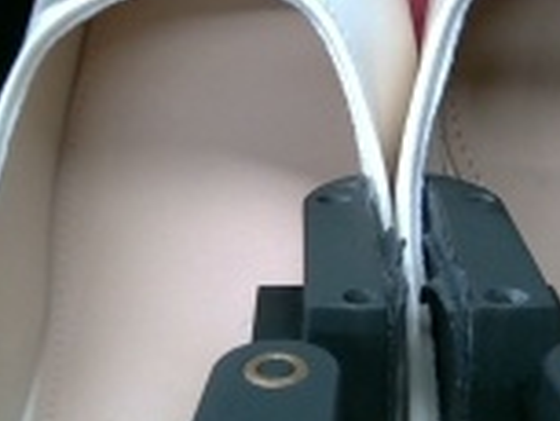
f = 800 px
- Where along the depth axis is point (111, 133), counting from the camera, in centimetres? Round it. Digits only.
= 17
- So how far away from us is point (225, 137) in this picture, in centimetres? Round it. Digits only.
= 17
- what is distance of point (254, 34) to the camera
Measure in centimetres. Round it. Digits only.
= 17
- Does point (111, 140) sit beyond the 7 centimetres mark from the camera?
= Yes.
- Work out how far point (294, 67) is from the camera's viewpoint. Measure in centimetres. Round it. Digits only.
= 16
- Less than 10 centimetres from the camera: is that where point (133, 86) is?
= No.
